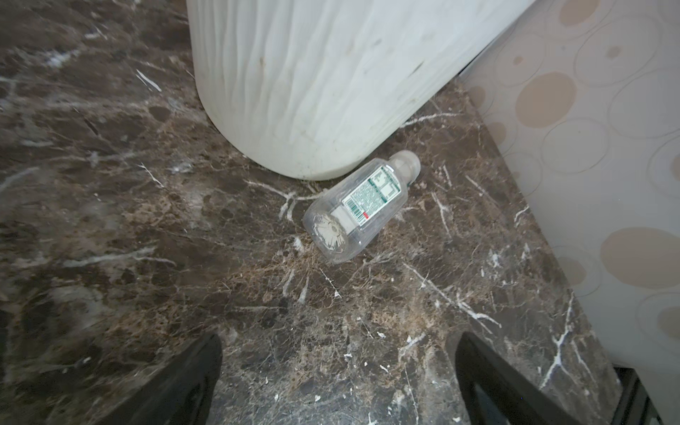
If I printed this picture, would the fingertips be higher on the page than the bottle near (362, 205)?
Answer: No
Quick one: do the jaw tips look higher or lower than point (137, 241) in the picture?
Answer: Lower
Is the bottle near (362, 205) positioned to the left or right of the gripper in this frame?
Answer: Right
